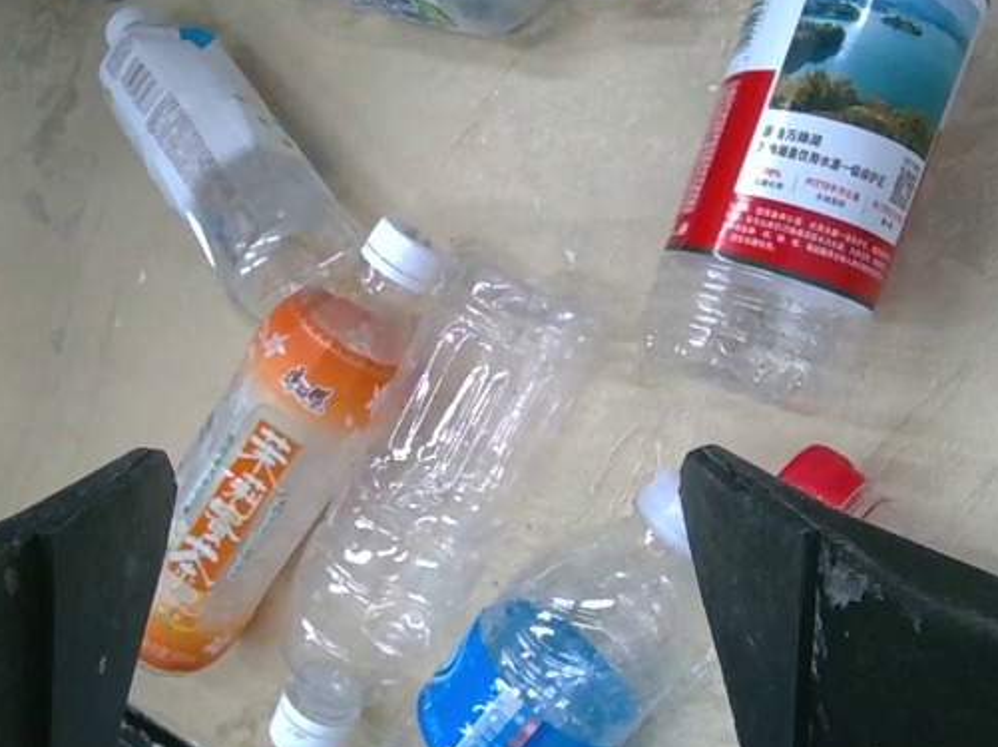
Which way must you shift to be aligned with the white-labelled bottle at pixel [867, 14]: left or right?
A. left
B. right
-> B. right
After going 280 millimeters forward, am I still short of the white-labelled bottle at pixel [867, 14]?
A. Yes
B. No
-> B. No
